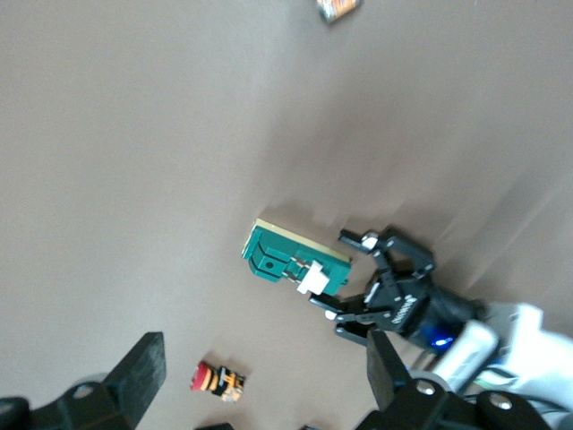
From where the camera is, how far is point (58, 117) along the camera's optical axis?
35.4cm

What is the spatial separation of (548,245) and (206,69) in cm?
41.7

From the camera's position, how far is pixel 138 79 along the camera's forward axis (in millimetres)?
331

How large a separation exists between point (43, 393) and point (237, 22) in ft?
2.19

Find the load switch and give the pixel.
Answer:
(291, 260)

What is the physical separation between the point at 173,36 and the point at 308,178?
0.607ft

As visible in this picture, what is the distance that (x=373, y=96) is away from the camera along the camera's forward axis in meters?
0.33

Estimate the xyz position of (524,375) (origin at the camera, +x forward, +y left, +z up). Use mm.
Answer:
(319, -219, -148)

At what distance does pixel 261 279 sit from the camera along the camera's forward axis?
1.433ft

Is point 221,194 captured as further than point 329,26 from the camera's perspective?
Yes

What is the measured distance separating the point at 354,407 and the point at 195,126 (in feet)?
1.60

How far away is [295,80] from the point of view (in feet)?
1.06

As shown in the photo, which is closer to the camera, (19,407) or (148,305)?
(19,407)

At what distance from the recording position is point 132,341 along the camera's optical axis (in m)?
0.51

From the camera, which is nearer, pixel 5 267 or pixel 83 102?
pixel 83 102

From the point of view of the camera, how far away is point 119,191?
0.39 meters

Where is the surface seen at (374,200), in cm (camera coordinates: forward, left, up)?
(37.6, -9.3, 1.8)

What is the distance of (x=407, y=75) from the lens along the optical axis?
1.035 ft
